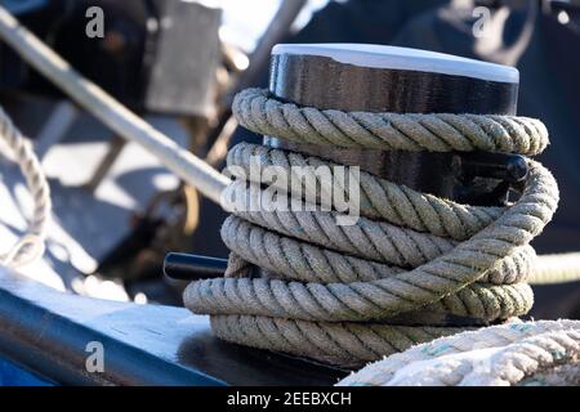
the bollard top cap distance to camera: 1.6 m
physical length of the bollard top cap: 0.2 m
